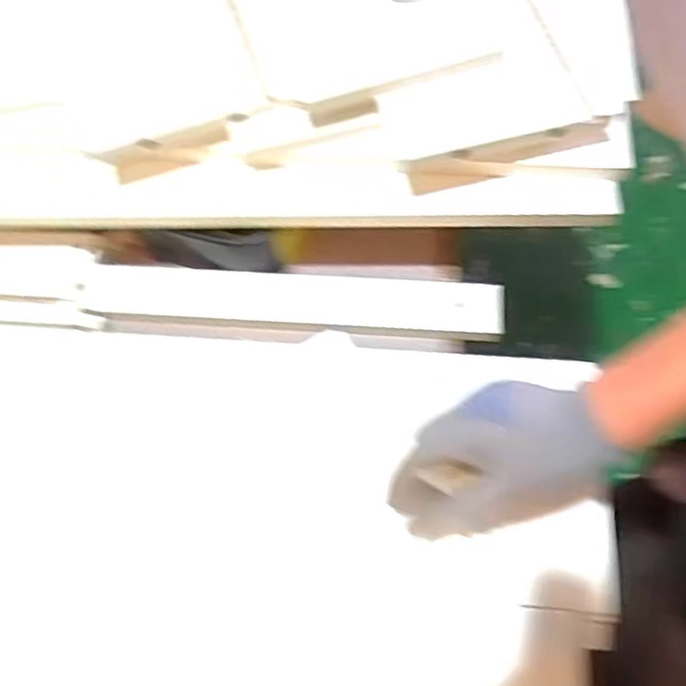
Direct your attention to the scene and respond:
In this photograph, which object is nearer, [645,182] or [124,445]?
[124,445]

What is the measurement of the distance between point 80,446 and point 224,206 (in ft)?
0.801

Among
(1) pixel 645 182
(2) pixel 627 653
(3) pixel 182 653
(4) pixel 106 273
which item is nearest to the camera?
(2) pixel 627 653

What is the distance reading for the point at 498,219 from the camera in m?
0.567

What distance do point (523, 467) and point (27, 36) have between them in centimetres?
88.4

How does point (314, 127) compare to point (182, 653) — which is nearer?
point (182, 653)

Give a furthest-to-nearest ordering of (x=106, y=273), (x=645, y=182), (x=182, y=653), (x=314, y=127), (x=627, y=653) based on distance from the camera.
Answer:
(x=645, y=182)
(x=106, y=273)
(x=314, y=127)
(x=182, y=653)
(x=627, y=653)

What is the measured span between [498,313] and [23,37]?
2.494ft

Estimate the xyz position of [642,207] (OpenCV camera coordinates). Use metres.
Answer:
(0.739, -0.333, 1.638)

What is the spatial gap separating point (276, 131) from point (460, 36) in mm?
177

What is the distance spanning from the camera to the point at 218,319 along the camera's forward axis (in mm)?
620

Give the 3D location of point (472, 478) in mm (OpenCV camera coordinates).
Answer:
(82, 86, 421)

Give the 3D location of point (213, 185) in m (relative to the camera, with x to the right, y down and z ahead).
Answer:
(-0.115, -0.139, 0.589)

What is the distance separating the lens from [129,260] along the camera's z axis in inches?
25.82

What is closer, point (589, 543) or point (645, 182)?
point (589, 543)

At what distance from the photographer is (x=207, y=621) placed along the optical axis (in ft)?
1.702

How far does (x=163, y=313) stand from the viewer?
62.2 centimetres

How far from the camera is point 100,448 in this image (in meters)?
0.577

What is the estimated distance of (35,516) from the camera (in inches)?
22.09

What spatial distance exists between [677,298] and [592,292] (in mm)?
205

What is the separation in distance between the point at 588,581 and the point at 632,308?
1222 mm

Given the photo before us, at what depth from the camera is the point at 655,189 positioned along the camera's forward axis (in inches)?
66.67

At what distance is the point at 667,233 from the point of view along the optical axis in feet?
5.245
